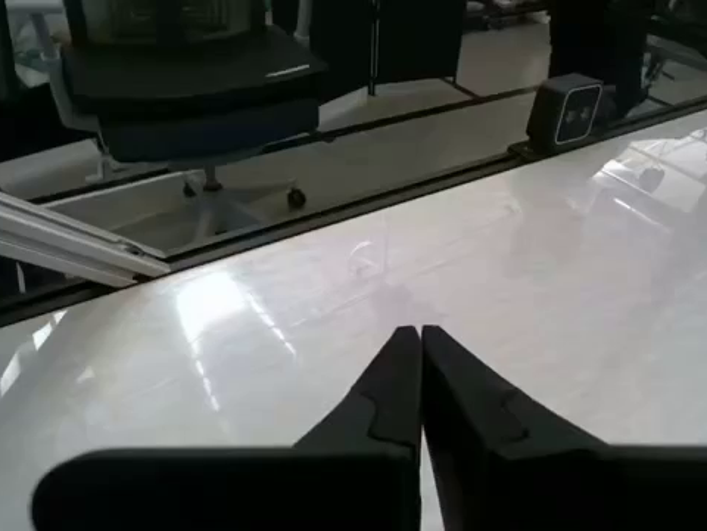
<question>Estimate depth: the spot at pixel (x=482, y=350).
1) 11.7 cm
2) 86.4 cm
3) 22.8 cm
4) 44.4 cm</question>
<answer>3) 22.8 cm</answer>
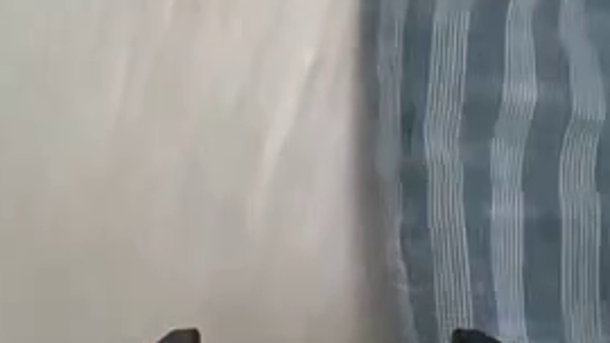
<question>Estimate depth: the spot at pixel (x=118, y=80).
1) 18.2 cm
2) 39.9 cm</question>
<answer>1) 18.2 cm</answer>
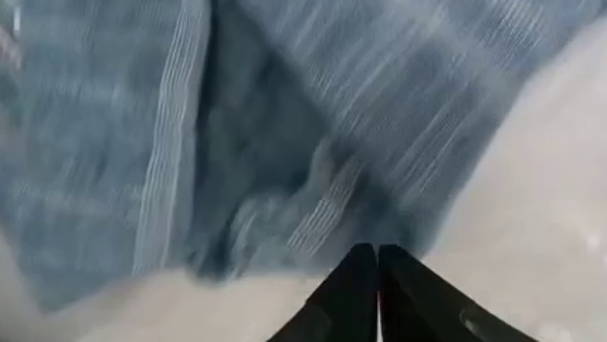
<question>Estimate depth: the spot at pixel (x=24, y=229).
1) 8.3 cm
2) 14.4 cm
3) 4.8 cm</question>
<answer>2) 14.4 cm</answer>
